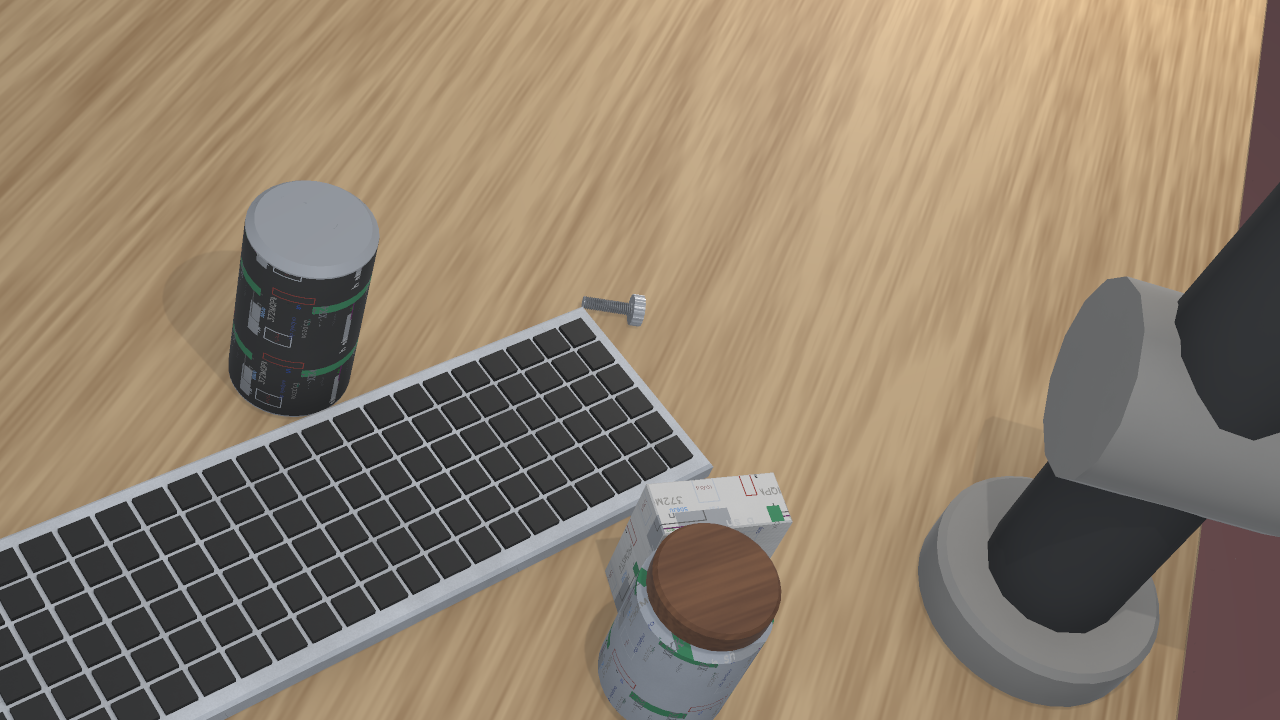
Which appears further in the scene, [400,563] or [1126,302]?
[400,563]

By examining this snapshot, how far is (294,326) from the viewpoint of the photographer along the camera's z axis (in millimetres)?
801

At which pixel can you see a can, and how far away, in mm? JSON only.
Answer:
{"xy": [301, 296], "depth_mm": 783}

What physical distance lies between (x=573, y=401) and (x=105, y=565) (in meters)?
0.27

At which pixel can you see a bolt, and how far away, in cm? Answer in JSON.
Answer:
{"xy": [618, 307], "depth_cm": 96.2}

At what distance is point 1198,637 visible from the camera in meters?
2.12

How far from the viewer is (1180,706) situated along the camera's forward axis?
6.702 feet

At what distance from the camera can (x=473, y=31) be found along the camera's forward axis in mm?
1106

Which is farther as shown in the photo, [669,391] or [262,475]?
[669,391]

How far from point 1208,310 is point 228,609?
0.47 metres

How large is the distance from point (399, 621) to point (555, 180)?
353mm

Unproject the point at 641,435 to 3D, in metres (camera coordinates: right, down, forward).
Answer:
(0.001, 0.043, 0.898)

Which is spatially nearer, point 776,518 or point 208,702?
point 208,702

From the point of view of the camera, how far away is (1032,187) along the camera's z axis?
1.16m

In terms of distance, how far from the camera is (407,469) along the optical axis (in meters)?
0.84

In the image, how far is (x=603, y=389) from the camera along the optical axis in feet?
2.99

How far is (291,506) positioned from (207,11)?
40.0 centimetres

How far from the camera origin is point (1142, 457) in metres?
0.73

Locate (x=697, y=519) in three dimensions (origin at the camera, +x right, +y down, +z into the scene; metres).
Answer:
(0.028, 0.079, 0.786)
